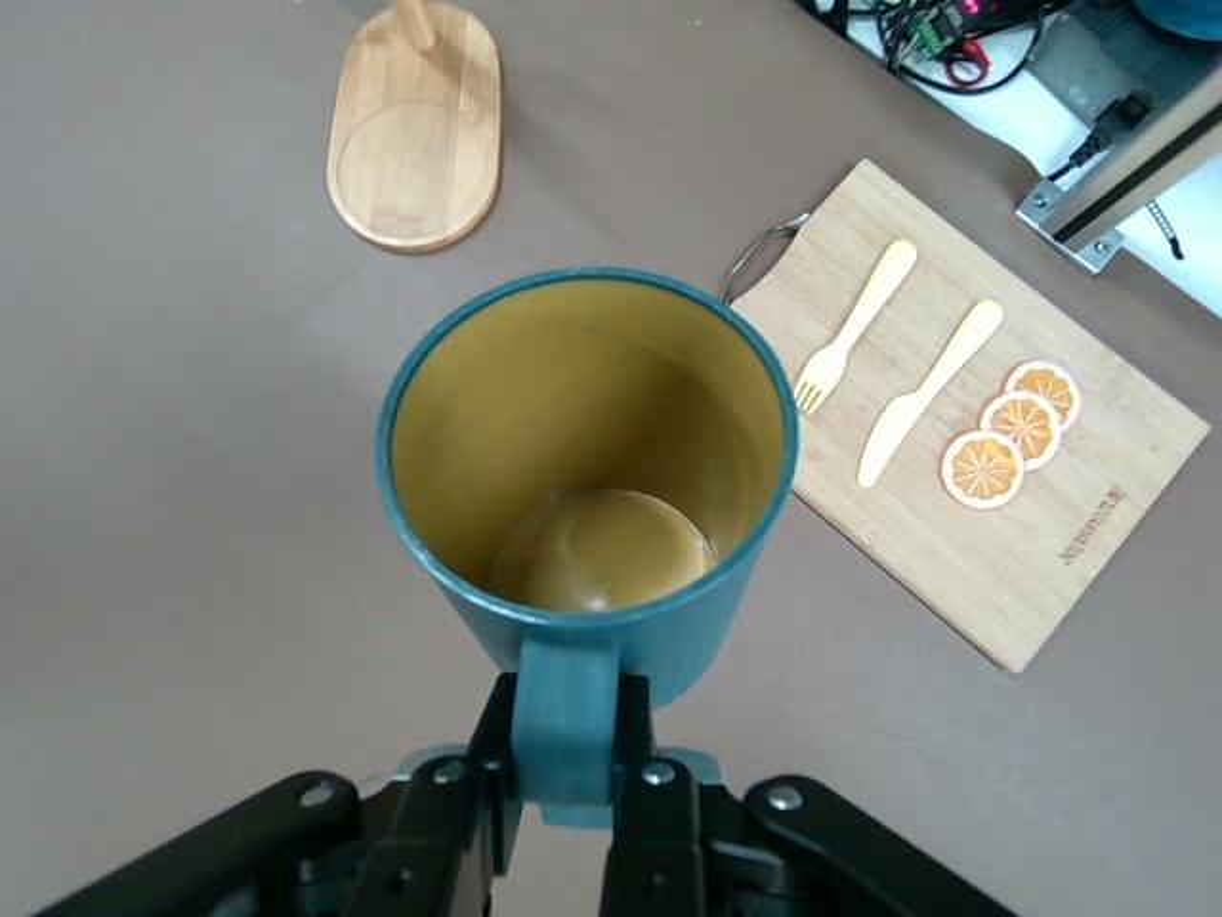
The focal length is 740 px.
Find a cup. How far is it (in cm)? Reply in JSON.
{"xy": [587, 434], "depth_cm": 19.0}
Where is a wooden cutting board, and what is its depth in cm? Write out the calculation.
Pixel: (1003, 572)
Opposite edges: (762, 279), (1113, 552)
Span in the image = sqrt((1113 - 762)^2 + (552 - 279)^2) = 445 px
Real span ≈ 32.5 cm
Depth = focal length * real span / span in the image = 740 * 32.5 / 445 = 54.0 cm
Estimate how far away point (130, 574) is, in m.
0.549
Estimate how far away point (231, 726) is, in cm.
53.1
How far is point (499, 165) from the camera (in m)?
0.591
